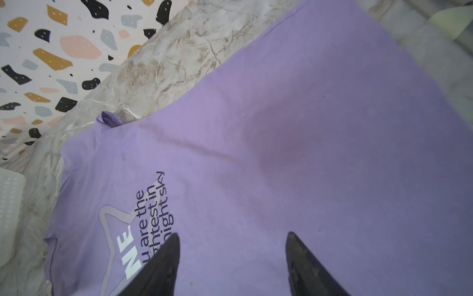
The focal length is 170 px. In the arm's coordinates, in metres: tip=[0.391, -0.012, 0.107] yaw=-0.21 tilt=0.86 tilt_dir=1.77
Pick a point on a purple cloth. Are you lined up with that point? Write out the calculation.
Purple cloth: pixel (316, 141)
Going straight down, the gripper lands at: (268, 223)
Offset right in the image ≈ 0.056 m
Offset up in the image ≈ 0.075 m
Image right, in the arm's axes = (cos(yaw), sin(yaw)) = (cos(-0.21), sin(-0.21)) = (0.978, -0.208)
Image up, in the arm's axes = (-sin(yaw), cos(yaw)) = (0.208, 0.978)
Move = offset right × image right + offset up × image up = 0.056 × (0.978, -0.208) + 0.075 × (0.208, 0.978) = (0.070, 0.062) m
New position = tip + move = (0.391, -0.012) + (0.070, 0.062) = (0.461, 0.050) m
Distance to move = √(0.070² + 0.062²) = 0.094 m
Lined up (within 0.02 m)? 0.094 ≥ 0.02, so no
